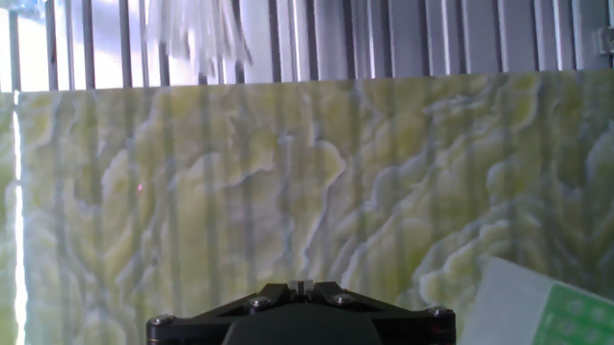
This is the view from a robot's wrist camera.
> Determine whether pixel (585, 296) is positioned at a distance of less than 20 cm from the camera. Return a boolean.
false
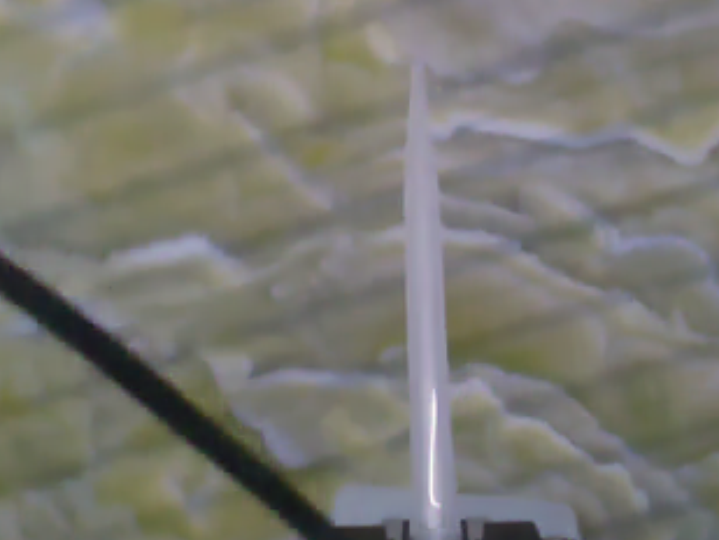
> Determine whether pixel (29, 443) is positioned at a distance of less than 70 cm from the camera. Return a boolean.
true
